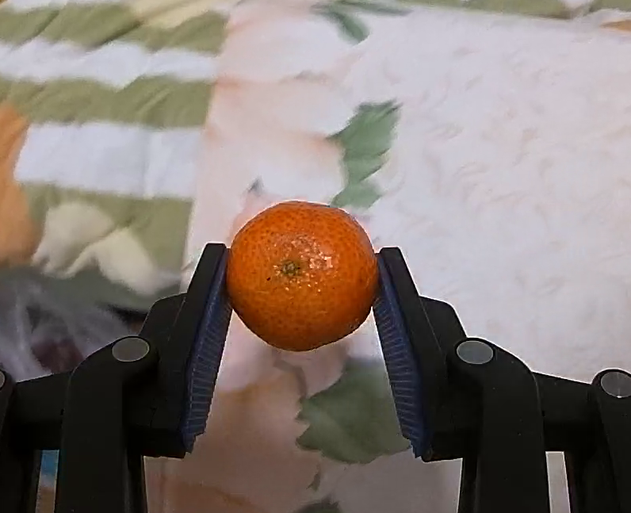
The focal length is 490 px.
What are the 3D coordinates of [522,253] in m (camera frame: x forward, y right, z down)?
(0.232, 0.103, 0.002)

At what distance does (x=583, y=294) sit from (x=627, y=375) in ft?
0.57

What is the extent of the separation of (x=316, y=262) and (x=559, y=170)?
0.666 feet

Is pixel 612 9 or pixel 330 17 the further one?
pixel 612 9

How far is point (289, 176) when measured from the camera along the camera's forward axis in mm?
244

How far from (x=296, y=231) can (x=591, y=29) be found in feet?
1.05

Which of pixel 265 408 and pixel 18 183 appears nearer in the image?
pixel 265 408

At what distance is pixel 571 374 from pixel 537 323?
3.3 cm

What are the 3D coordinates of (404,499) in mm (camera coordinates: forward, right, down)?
(195, 38, 110)

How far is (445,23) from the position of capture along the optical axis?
0.28m

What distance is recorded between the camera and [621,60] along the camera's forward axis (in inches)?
10.84

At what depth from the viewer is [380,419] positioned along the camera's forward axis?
207mm

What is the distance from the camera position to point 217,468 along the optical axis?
0.20 metres

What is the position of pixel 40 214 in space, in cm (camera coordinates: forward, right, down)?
(45.2, -28.6, -3.0)

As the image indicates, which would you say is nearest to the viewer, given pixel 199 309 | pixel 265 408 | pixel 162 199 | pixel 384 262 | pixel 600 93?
pixel 199 309

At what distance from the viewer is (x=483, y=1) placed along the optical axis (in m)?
0.48

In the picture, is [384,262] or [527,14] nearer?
[384,262]

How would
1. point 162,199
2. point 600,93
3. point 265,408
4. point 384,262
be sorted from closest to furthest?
point 384,262 < point 265,408 < point 600,93 < point 162,199

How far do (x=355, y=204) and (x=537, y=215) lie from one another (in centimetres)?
9.7

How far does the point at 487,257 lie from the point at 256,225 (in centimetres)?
15.6

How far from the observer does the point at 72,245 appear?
1.526 ft

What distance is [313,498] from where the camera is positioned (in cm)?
19.5

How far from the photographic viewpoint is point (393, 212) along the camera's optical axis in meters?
0.24
